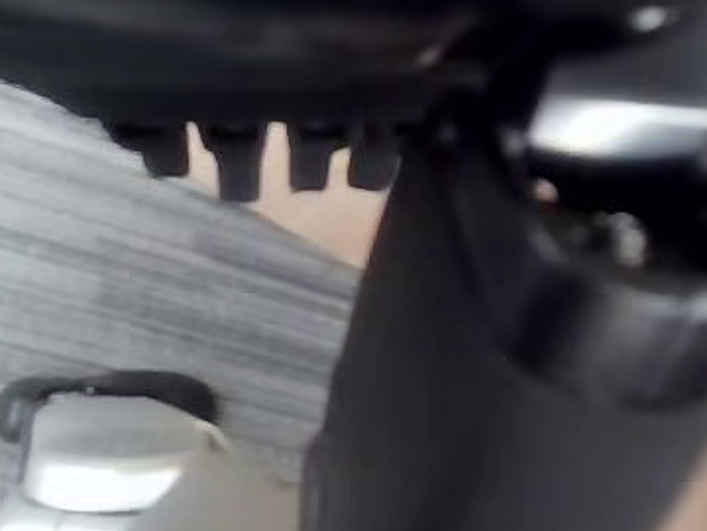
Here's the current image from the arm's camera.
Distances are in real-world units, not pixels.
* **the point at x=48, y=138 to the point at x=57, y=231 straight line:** 0.099 m
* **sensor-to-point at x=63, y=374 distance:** 0.537 m
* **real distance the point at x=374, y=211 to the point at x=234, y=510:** 0.388 m
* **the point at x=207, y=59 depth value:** 0.047 m
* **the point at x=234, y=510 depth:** 0.105 m
